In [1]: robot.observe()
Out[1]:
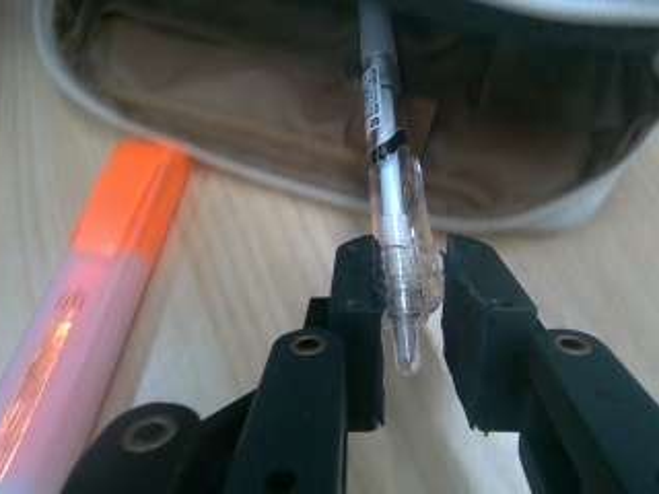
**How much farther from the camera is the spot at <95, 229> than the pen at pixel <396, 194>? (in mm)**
34 millimetres

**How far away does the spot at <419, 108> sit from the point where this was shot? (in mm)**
157 millimetres

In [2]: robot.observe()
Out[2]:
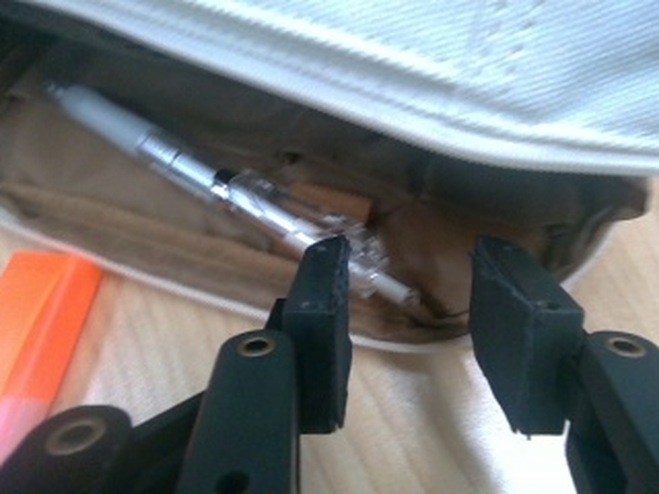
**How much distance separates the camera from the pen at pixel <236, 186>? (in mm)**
105 millimetres

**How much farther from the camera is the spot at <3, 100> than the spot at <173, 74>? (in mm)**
46 millimetres

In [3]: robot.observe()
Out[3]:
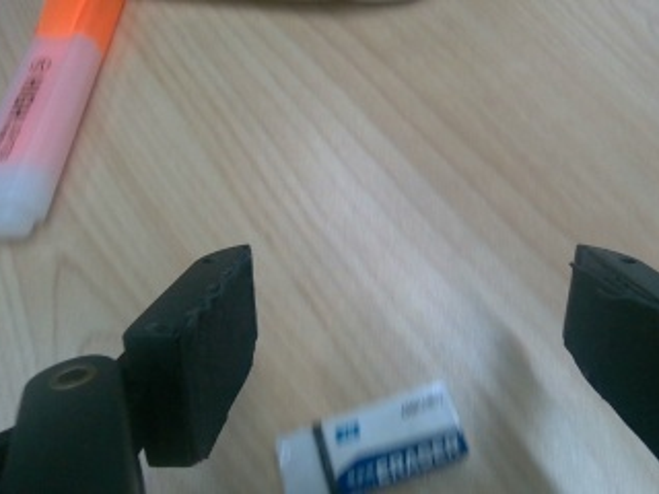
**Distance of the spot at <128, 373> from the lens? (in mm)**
66 millimetres

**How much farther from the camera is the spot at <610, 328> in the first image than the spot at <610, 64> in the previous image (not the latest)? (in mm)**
57 millimetres

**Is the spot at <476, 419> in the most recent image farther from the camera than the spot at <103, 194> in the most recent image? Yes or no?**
no

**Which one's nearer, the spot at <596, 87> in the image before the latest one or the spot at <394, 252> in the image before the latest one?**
the spot at <596, 87> in the image before the latest one

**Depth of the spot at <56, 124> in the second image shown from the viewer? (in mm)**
135 millimetres

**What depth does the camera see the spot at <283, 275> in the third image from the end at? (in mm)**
140 millimetres

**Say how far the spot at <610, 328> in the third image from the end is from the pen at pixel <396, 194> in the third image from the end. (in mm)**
76 millimetres

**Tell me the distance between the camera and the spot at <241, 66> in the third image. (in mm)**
179 millimetres

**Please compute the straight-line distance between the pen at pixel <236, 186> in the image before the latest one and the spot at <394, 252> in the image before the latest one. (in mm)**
39 millimetres

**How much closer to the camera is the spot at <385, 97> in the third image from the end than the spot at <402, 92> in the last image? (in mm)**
41 millimetres

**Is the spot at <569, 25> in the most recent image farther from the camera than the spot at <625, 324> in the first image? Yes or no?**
yes

